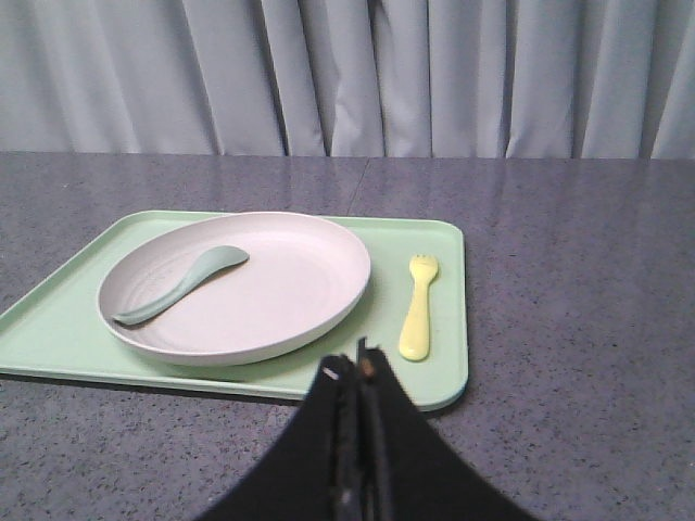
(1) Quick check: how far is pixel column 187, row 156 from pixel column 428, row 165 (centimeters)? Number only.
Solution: 37.2
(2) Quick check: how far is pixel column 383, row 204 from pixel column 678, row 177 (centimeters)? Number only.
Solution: 36.6
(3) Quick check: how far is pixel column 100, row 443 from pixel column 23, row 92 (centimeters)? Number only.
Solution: 71.5
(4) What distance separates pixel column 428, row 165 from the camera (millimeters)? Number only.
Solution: 749
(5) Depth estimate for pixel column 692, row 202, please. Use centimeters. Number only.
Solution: 60.1
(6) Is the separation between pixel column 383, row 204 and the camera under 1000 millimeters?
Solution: yep
